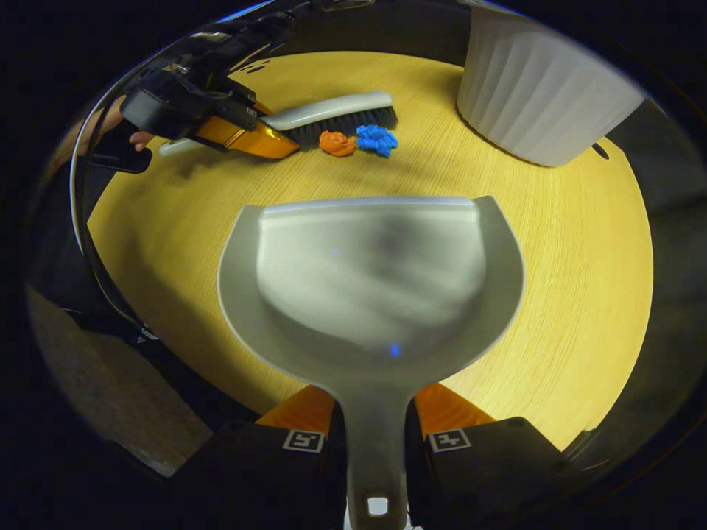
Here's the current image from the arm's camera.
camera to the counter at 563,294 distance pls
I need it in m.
0.160 m
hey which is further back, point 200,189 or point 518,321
point 200,189
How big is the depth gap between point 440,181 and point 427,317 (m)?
0.048 m
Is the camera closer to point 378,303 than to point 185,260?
yes
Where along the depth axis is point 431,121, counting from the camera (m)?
0.232 m
